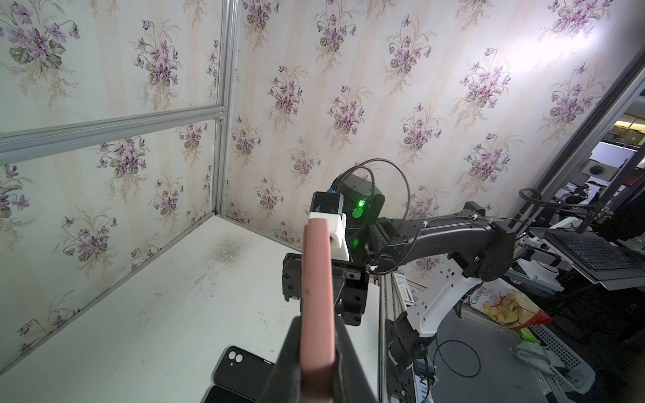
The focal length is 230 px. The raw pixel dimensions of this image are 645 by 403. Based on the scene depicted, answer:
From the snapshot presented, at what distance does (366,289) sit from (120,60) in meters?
0.65

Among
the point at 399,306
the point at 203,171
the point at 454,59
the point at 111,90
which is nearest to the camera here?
the point at 111,90

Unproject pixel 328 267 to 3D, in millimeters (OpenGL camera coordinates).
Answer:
(4, -25, -90)

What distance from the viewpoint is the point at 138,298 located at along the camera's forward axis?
0.58 m

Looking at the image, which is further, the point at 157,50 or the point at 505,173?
the point at 505,173

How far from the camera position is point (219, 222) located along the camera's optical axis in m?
0.90

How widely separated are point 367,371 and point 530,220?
0.63m

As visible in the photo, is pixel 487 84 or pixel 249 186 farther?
pixel 249 186

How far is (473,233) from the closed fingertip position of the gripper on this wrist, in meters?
0.41

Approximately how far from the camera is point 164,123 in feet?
1.88

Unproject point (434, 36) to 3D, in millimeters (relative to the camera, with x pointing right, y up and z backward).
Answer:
(317, 415, -616)

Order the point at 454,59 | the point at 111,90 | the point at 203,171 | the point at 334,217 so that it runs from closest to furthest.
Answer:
the point at 334,217, the point at 111,90, the point at 454,59, the point at 203,171

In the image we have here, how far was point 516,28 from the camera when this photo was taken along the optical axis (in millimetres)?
567

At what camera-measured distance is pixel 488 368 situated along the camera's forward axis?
686 millimetres

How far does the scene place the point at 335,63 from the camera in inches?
27.52

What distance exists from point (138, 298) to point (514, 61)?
113.3cm

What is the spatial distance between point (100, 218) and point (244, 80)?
21.83 inches

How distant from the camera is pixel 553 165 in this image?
2.115 ft

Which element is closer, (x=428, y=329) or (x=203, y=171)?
(x=428, y=329)

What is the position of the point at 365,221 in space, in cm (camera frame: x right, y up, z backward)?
(6.9, -3.1, -33.2)

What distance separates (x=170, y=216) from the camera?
0.76m

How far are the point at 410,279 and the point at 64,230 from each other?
104.5cm

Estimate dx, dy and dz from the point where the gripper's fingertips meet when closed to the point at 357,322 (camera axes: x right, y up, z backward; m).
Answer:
(0.047, -0.090, -0.179)

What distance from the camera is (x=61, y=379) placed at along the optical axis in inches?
16.68

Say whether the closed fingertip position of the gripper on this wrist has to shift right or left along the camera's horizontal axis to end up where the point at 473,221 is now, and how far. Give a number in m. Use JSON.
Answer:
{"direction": "right", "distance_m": 0.280}

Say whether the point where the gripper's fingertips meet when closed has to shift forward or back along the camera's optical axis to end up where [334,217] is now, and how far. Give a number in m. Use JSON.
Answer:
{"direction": "forward", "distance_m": 0.120}

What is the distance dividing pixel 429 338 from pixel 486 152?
527 mm
